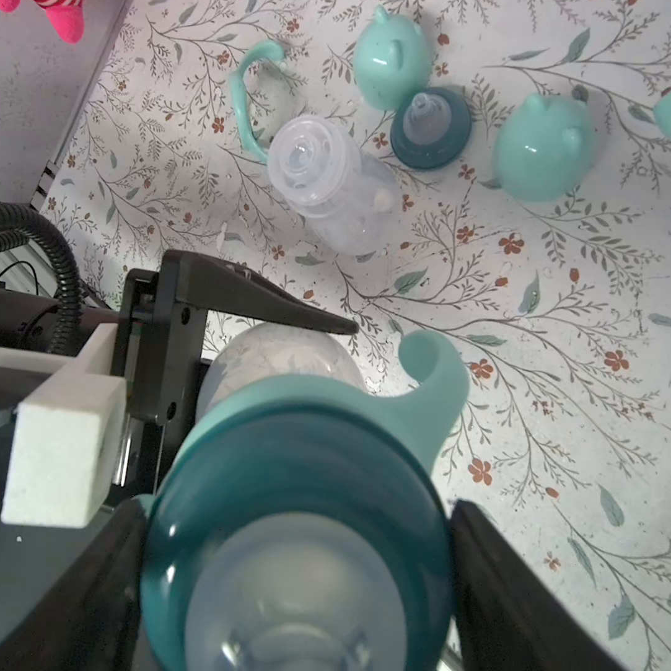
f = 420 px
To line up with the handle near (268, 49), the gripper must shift left.
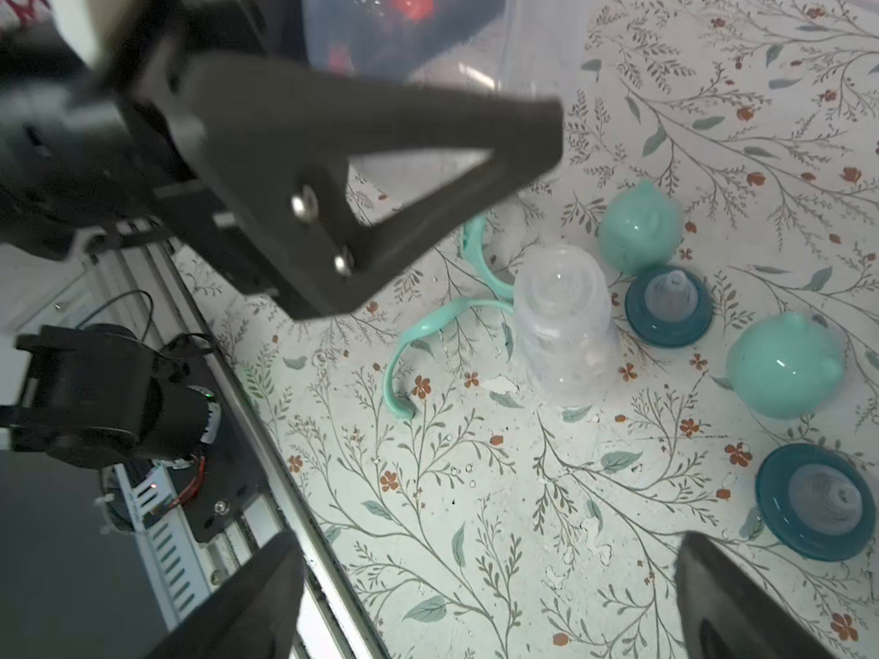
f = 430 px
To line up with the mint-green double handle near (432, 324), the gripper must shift left.
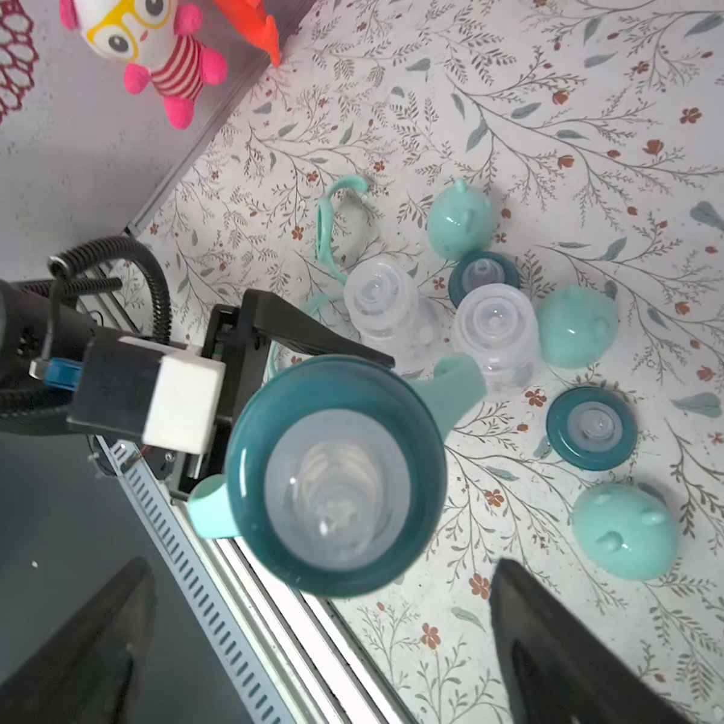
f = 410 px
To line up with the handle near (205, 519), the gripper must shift left.
